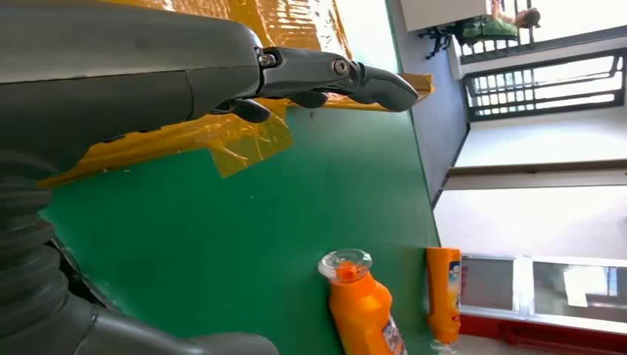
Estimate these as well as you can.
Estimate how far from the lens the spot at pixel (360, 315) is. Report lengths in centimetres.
44.8
